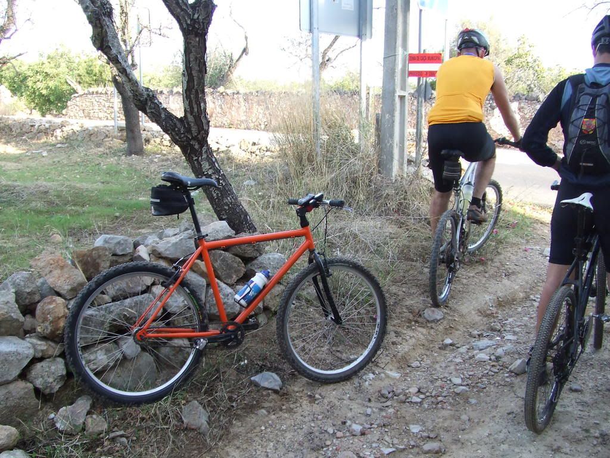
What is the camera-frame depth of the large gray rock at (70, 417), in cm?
259.0
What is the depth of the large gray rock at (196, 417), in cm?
277.0
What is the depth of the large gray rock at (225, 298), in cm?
337.5
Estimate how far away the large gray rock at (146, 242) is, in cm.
367.0
